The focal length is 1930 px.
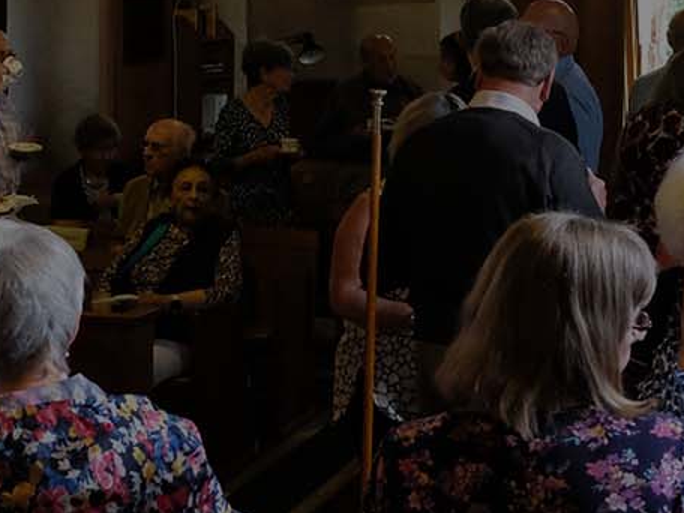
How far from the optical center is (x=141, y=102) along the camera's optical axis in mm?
12106

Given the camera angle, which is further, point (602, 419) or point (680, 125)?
point (680, 125)

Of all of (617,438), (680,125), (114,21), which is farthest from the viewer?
(114,21)

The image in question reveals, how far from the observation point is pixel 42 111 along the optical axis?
35.0ft

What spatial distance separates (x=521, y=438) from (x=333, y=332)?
5725mm

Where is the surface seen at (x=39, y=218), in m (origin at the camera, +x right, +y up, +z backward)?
(-1.25, 0.16, -8.03)

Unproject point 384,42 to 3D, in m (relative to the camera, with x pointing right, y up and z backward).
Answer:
(0.20, 1.00, -9.05)

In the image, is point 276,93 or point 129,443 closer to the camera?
point 129,443

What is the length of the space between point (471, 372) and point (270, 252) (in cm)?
524

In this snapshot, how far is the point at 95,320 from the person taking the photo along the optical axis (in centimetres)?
595

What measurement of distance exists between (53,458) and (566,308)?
625 mm

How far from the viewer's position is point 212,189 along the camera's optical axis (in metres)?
6.36

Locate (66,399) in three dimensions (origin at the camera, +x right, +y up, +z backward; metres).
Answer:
(-0.33, -0.17, -2.29)

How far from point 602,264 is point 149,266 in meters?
4.24

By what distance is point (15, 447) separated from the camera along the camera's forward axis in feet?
7.35

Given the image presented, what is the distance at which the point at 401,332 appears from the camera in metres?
4.53

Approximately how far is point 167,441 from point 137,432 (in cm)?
4

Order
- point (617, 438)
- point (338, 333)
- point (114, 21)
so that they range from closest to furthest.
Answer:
point (617, 438), point (338, 333), point (114, 21)

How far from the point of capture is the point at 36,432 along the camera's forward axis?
7.38 feet

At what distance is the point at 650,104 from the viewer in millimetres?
4867

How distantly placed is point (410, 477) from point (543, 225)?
0.34 meters

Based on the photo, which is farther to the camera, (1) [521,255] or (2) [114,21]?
(2) [114,21]

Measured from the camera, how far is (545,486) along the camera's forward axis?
7.26 feet
